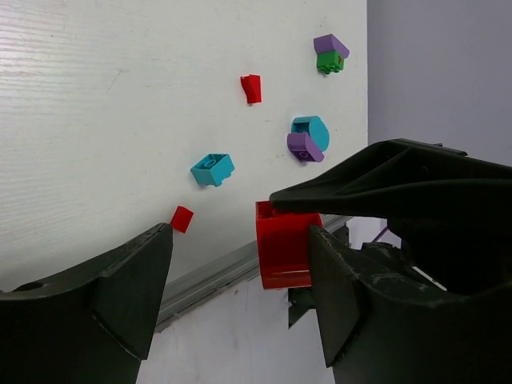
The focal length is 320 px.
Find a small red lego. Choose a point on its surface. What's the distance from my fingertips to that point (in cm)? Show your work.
Where the fingertips would meet: pixel (238, 230), depth ≈ 14.9 cm
Small red lego: pixel (182, 218), depth ≈ 32.6 cm
Forward = object depth - fingertip depth = 32.6 - 14.9 = 17.7 cm
Right of the fingertips ≈ -6.5 cm
Down from the fingertips ≈ 0.7 cm
Distance = sqrt(forward^2 + right^2 + down^2) = sqrt(17.7^2 + (-6.5)^2 + 0.7^2) = 18.9 cm
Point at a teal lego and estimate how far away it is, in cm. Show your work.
Location: (216, 167)
Edge pixels: (197, 183), (230, 157)
Span in pixels = sqrt((230 - 197)^2 + (183 - 157)^2) = 42 px
Actual span ≈ 4.5 cm
Distance from the camera = focal length * actual span / span in pixels = 320 * 4.5 / 42 = 34.3 cm
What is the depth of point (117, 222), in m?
0.28
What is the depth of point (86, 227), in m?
0.26
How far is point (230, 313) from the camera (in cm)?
39.7
